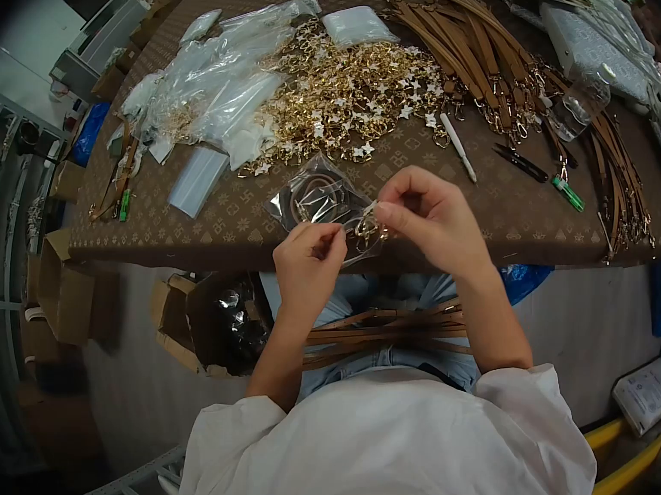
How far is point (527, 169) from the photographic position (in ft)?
1.003

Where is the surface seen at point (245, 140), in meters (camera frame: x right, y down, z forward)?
(-0.142, -0.177, 0.394)

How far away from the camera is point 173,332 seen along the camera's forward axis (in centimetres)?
96.2

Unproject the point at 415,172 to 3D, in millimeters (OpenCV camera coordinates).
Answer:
(70, -62, 204)

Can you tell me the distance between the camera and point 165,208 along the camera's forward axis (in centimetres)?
43.3

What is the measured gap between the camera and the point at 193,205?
0.416m

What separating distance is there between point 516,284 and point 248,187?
3.103 feet

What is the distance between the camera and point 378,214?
0.213 m

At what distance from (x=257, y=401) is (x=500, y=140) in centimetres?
51.2

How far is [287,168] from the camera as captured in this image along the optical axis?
1.289 ft

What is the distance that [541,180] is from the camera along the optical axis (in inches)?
11.74

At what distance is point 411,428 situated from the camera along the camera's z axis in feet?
0.624

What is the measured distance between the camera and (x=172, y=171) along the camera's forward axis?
44.8 centimetres

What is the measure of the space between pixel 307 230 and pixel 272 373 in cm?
19.7

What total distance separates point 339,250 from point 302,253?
0.044 meters

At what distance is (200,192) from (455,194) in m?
0.402

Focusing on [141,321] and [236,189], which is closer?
[236,189]

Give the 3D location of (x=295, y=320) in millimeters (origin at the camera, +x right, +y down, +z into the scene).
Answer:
(-40, 83, 290)

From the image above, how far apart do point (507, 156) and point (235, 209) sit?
17.09 inches
